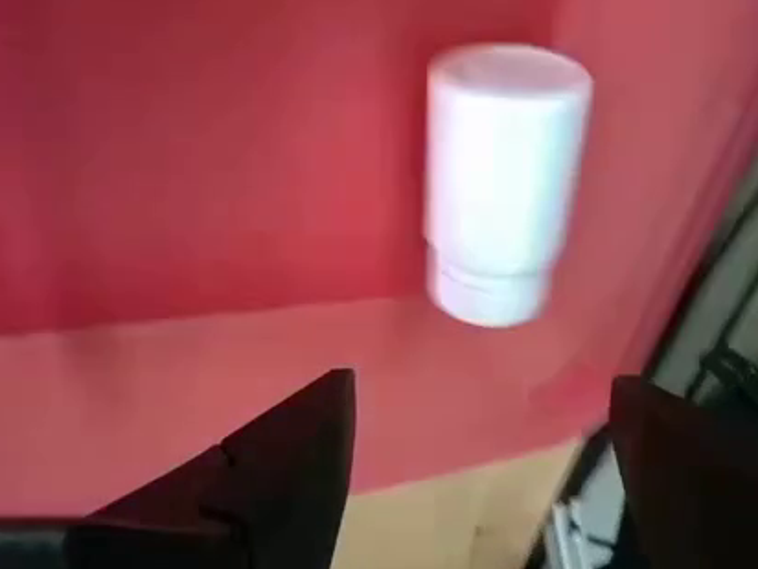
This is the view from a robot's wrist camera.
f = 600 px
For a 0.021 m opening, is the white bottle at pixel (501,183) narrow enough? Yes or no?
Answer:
no
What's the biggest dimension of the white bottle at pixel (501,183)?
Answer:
0.08 m
